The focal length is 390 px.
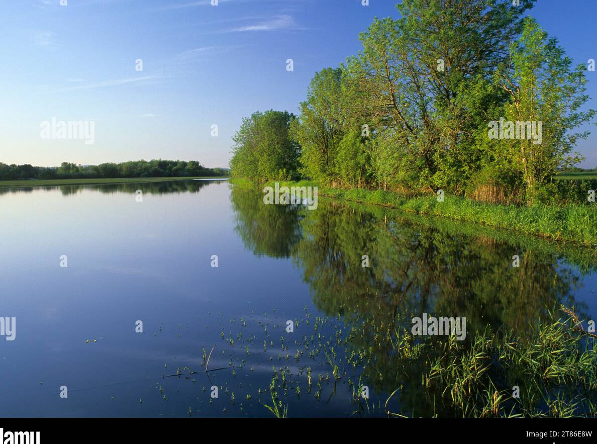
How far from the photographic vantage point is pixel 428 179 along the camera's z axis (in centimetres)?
2984

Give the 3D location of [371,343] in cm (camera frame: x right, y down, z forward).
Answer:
(141, 236, 769)

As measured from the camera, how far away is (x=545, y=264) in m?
13.4

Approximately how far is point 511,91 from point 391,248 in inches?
566

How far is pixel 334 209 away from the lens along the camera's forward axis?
108 feet

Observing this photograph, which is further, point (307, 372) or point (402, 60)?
point (402, 60)

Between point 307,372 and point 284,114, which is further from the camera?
point 284,114

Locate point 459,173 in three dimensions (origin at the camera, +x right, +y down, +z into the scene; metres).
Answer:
(11.40, -3.46, 28.10)

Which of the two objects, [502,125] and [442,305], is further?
[502,125]

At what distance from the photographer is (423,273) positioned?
12877mm

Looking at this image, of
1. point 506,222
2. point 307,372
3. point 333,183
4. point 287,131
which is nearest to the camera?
point 307,372

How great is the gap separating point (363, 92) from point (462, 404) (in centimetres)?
3017

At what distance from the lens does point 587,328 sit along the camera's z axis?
817cm

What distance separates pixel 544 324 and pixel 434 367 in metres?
3.66

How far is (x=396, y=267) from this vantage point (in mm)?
13643

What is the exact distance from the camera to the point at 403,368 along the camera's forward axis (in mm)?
6668

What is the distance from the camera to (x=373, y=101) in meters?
31.7

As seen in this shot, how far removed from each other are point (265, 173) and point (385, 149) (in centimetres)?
4377

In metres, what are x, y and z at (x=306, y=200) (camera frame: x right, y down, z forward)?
(0.98, -2.57, 46.77)

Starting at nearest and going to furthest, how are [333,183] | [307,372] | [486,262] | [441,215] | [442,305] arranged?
[307,372] → [442,305] → [486,262] → [441,215] → [333,183]

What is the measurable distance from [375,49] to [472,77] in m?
7.55

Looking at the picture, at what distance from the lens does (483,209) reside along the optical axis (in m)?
23.1
